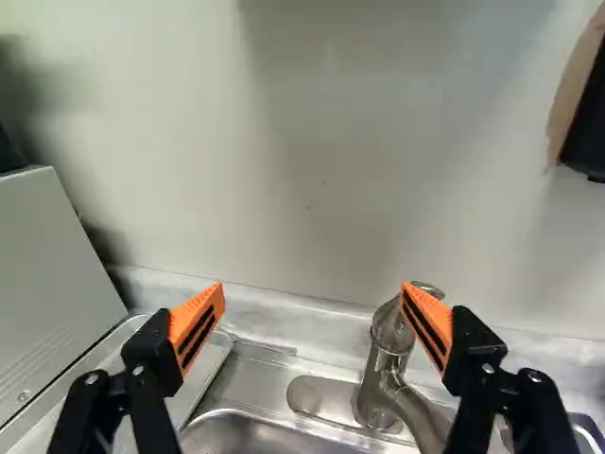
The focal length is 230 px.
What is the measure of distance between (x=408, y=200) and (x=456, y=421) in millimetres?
239

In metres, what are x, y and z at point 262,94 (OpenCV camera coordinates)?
(-0.057, -0.167, 0.263)

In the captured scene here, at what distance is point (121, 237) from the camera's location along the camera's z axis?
445mm

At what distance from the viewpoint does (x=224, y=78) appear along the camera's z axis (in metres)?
0.265

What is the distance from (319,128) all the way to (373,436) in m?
0.400

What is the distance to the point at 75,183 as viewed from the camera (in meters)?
0.404

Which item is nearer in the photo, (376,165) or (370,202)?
(376,165)

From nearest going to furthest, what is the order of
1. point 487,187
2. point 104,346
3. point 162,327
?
point 162,327
point 487,187
point 104,346

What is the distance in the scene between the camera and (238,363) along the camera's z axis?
39.1 cm

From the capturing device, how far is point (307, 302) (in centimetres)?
39.1

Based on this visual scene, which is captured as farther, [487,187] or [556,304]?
[556,304]

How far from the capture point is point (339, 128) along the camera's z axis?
0.262 meters

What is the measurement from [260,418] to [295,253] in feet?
0.795

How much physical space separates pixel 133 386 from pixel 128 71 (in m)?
0.375

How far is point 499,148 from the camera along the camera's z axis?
9.23 inches

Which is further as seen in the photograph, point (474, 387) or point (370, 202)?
point (370, 202)

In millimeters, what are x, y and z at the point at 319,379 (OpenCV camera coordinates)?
(13, 229, 362)

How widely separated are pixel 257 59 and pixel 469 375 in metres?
0.325

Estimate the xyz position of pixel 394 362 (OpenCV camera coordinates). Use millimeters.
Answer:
(90, 136, 244)

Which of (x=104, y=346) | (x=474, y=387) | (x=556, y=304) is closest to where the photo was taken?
(x=474, y=387)

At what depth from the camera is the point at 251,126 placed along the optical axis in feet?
0.931

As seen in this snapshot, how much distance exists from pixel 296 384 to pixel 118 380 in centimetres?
31.2

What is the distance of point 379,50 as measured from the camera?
220 millimetres
